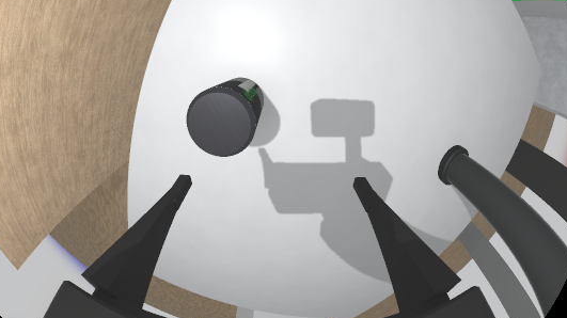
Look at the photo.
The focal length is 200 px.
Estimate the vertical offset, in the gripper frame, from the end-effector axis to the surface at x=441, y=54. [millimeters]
The surface at x=441, y=54 is 103 millimetres up.
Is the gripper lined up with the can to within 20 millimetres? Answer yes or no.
No.
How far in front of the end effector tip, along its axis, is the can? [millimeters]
Roughly 71 millimetres.
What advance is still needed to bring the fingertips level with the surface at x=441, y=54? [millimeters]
Roughly 192 millimetres ahead of the tips.
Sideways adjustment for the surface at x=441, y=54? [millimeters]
293 millimetres to the right or so.
